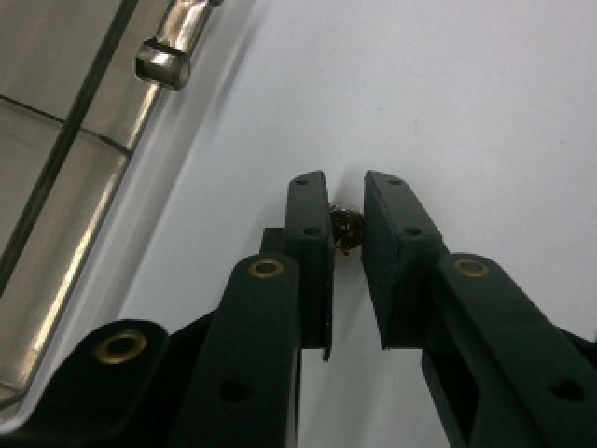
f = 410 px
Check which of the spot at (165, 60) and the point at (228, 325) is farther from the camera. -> The spot at (165, 60)
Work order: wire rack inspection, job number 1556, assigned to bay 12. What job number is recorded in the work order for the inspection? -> 1556
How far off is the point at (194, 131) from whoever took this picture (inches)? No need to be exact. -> 5 in
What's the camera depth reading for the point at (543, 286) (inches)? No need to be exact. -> 4 in
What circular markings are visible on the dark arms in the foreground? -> Brass-coloured rings
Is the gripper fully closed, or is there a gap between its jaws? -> Slightly open, with a gap
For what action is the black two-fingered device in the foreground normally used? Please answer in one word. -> Gripping
